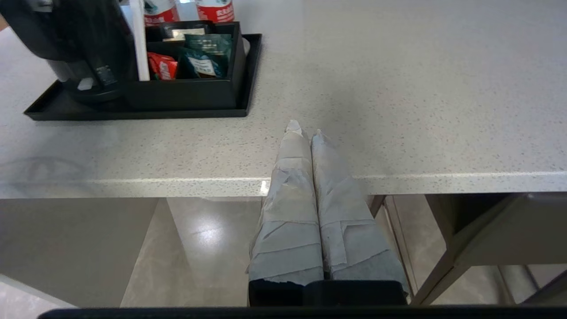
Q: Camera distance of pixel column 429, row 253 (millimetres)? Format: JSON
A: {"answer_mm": 1114}
